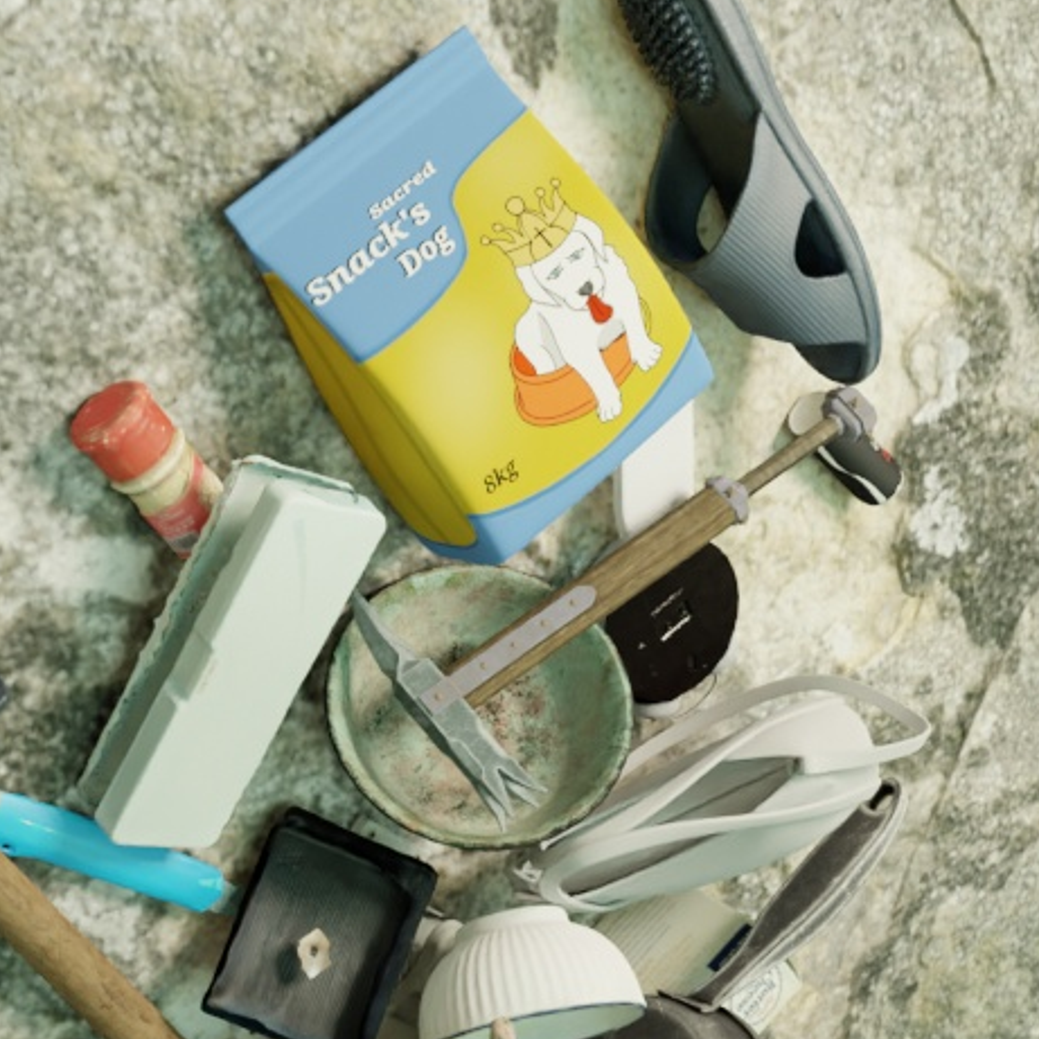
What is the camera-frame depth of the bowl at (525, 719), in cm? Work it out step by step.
Edges: (325, 707), (632, 707)
True span parallel to the image plane ≈ 15.7 cm
Span in pixels = 632 - 325 = 307 px
Focal length ≈ 2070 px
Distance from the camera = focal length · true span / span in pixels = 2070 · 15.7 / 307 = 105.9 cm
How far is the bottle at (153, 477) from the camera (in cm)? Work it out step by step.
Edges: (92, 394), (207, 526)
True span parallel to the image plane ≈ 8.1 cm
Span in pixels = √((207 - 92)² + (526 - 394)²) = 175 px
Distance from the camera = focal length · true span / span in pixels = 2070 · 8.1 / 175 = 95.8 cm
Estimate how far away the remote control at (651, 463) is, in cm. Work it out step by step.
Edges: (691, 406), (623, 535)
True span parallel to the image plane ≈ 7.8 cm
Span in pixels = √((691 - 623)² + (535 - 406)²) = 146 px
Distance from the camera = focal length · true span / span in pixels = 2070 · 7.8 / 146 = 110.6 cm
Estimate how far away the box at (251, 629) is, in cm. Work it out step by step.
Edges: (318, 474), (133, 846)
True span parallel to the image plane ≈ 19.5 cm
Span in pixels = √((318 - 133)² + (846 - 474)²) = 415 px
Distance from the camera = focal length · true span / span in pixels = 2070 · 19.5 / 415 = 97.3 cm
